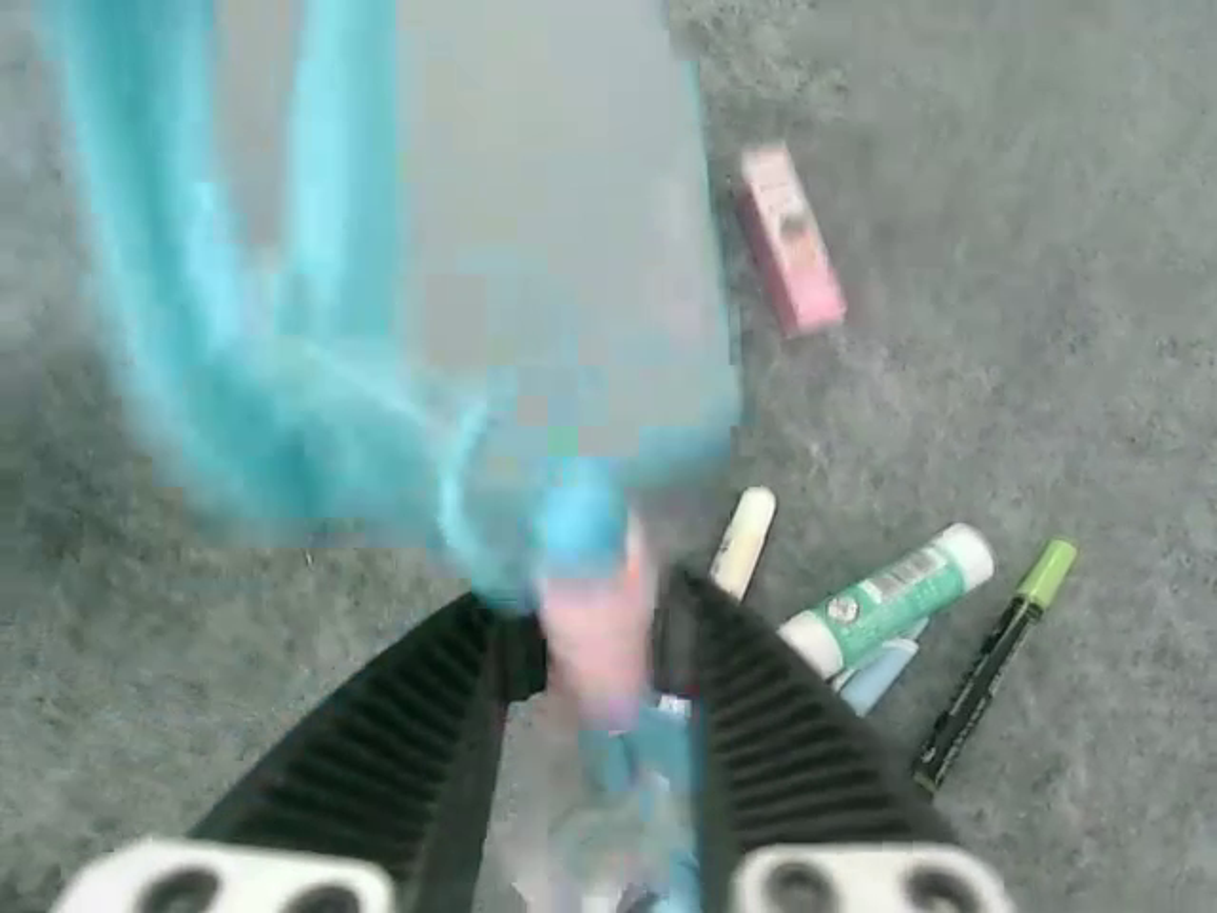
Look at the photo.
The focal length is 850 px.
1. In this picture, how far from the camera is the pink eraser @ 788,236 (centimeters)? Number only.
27.6
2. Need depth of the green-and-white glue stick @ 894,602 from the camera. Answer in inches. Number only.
10.4
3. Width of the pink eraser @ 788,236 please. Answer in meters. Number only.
0.022
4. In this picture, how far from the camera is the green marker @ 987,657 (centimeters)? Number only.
28.2
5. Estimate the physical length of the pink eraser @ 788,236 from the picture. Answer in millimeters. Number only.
62
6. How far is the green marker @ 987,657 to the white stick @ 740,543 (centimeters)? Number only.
9.3
